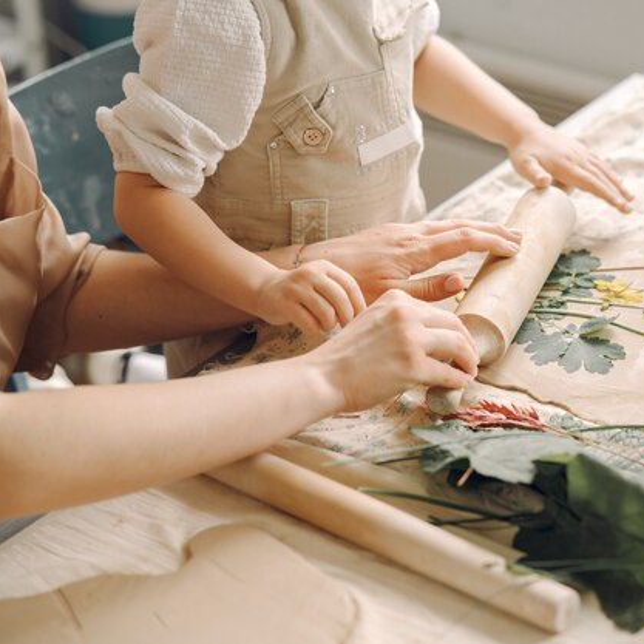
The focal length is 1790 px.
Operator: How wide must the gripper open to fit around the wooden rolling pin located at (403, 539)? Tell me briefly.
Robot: 0.04 metres or so.
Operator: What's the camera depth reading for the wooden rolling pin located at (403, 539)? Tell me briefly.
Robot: About 1.34 metres from the camera.
